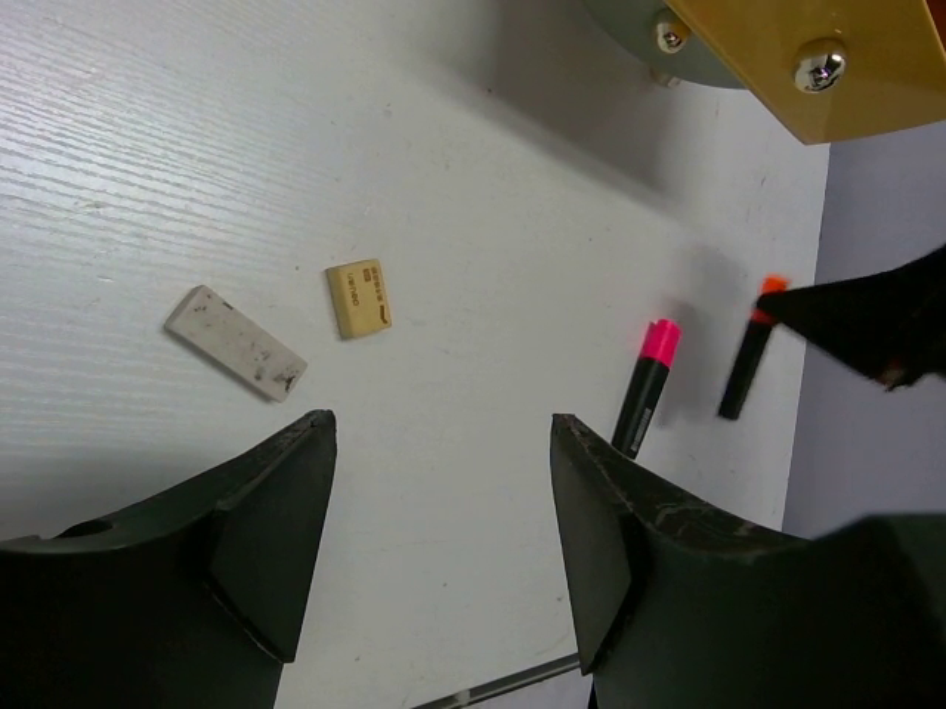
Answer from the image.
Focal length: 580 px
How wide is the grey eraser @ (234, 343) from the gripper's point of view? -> about 0.02 metres
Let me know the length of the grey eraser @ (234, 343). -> about 0.06 metres
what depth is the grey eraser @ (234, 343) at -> about 0.23 metres
